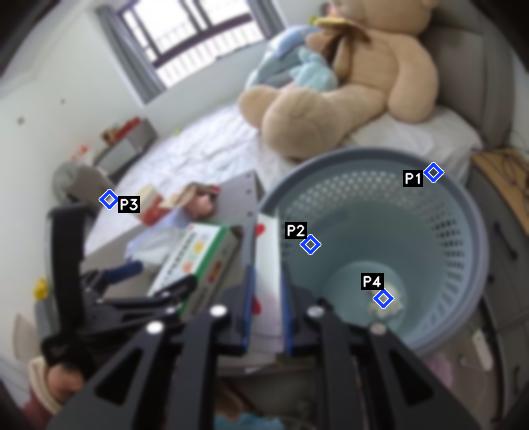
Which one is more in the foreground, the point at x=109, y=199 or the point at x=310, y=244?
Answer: point at x=310, y=244
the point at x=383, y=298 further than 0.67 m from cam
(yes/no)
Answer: No
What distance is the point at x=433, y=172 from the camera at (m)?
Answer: 0.176
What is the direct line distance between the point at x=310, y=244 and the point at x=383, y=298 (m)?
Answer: 0.175
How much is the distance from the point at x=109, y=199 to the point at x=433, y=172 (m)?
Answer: 1.610
